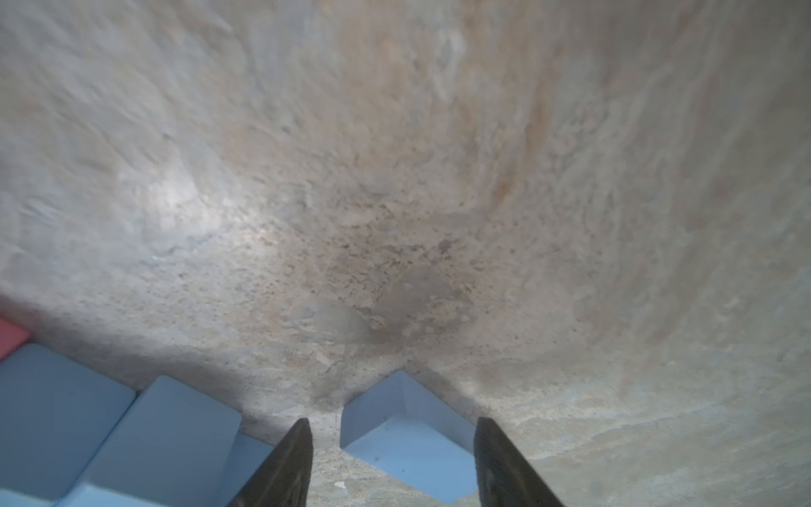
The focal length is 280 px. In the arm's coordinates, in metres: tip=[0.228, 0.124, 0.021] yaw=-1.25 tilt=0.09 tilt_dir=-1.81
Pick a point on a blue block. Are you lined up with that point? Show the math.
Blue block: pixel (404, 432)
Spot straight below the gripper: (395, 431)
Offset right in the picture ≈ 0.003 m
Offset up in the picture ≈ 0.001 m
Picture right, in the arm's axes = (cos(yaw), sin(yaw)) = (cos(-1.25), sin(-1.25)) = (0.315, -0.949)
Picture up, in the arm's axes = (-sin(yaw), cos(yaw)) = (0.949, 0.315)
Move = offset right · picture right + offset up · picture up = 0.003 · (0.315, -0.949) + 0.001 · (0.949, 0.315) = (0.002, -0.003) m
Target = tip + move = (0.228, 0.124) + (0.002, -0.003) = (0.230, 0.121) m
Length of the move = √(0.002² + (-0.003)²) = 0.004 m
Lined up (within 0.02 m)? 0.004 < 0.02, so yes
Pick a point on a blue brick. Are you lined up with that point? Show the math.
Blue brick: pixel (159, 462)
Spot straight below the gripper: (395, 431)
Offset right in the picture ≈ -0.067 m
Offset up in the picture ≈ 0.008 m (measured in the arm's xy plane; from this camera angle, the point appears below the landing spot)
Picture right, in the arm's axes = (cos(yaw), sin(yaw)) = (cos(-1.25), sin(-1.25)) = (0.315, -0.949)
Picture up, in the arm's axes = (-sin(yaw), cos(yaw)) = (0.949, 0.315)
Move = offset right · picture right + offset up · picture up = -0.067 · (0.315, -0.949) + 0.008 · (0.949, 0.315) = (-0.014, 0.066) m
Target = tip + move = (0.228, 0.124) + (-0.014, 0.066) = (0.214, 0.190) m
Length of the move = √((-0.014)² + 0.066²) = 0.067 m
Lined up (within 0.02 m)? 0.067 ≥ 0.02, so no
